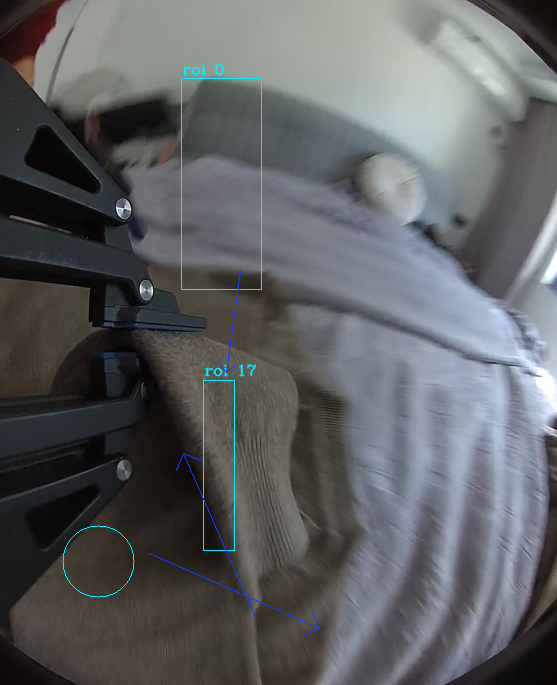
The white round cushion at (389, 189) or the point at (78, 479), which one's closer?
The point at (78, 479) is the nearer one.

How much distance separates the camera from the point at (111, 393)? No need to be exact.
7 cm, roughly.

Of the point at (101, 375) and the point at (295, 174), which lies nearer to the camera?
The point at (101, 375) is in front.

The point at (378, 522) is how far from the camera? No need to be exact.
Somewhere near 15 cm.

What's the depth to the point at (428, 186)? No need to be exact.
Maybe 116 cm.

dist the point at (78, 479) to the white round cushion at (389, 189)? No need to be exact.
About 139 cm apart.

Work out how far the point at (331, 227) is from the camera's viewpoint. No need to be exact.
It's about 68 cm away.

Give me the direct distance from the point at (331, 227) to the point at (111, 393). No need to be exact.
approx 72 cm

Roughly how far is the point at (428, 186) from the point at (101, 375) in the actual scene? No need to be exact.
Looks like 174 cm.

